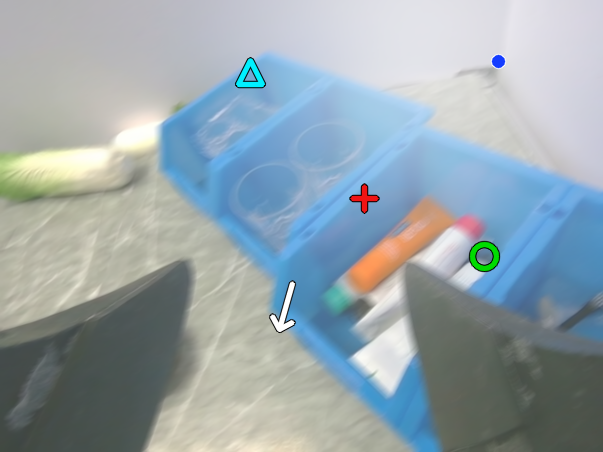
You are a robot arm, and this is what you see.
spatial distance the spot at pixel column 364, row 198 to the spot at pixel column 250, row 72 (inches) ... 12.5
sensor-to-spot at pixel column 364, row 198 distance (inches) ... 14.2
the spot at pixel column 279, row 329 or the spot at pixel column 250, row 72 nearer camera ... spot at pixel column 279, row 329
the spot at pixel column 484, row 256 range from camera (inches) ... 14.4
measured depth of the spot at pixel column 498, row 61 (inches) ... 23.5
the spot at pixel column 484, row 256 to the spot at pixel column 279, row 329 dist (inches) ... 8.9
